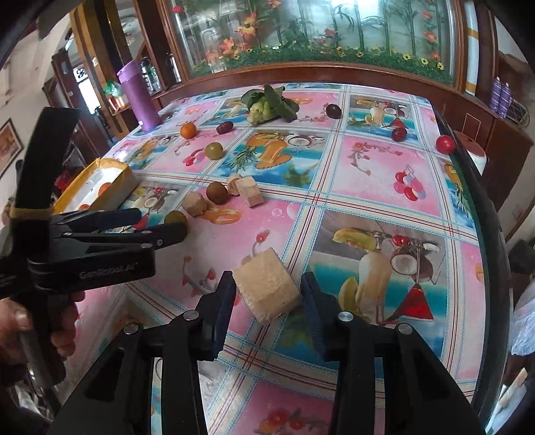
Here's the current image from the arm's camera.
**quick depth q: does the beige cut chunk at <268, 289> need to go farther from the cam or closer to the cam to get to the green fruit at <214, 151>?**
farther

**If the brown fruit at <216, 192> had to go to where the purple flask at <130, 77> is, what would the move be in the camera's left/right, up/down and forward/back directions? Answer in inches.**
11.8 in to the left / 13.6 in up / 5.7 in forward

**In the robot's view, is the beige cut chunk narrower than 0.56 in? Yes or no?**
no

